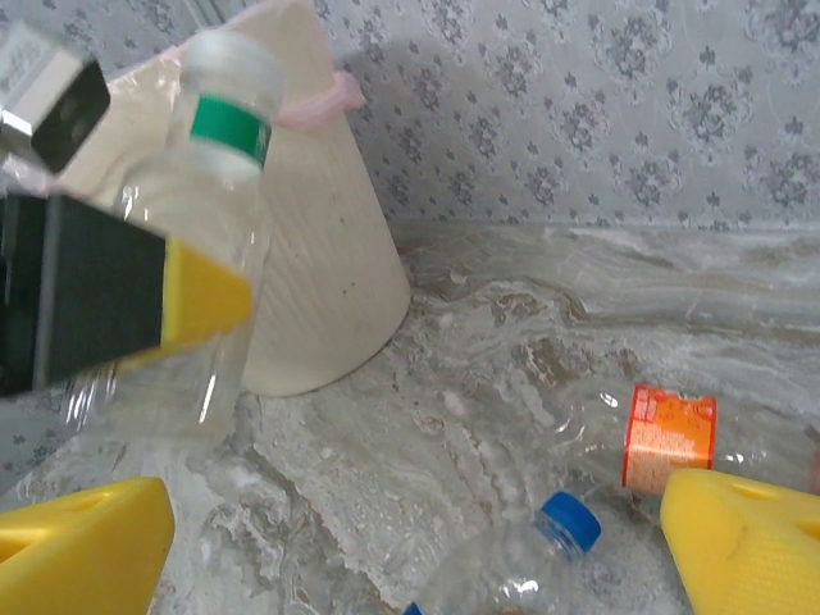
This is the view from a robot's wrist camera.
Is the orange-labelled bottle located at x=666, y=442 farther than 4 inches from the gripper's fingertips by straight-line distance?
[a] No
[b] Yes
Answer: [b]
In camera terms, the target is the blue-capped bottle located at x=564, y=519: what left/right, up/down and forward/back move should the orange-labelled bottle located at x=666, y=442 make to get there?
[a] left by 2 inches, then up by 1 inch, then back by 0 inches
[b] right by 2 inches, then up by 1 inch, then back by 0 inches
[c] left by 2 inches, then down by 1 inch, then back by 0 inches
[d] right by 2 inches, then down by 1 inch, then back by 0 inches
Answer: [c]
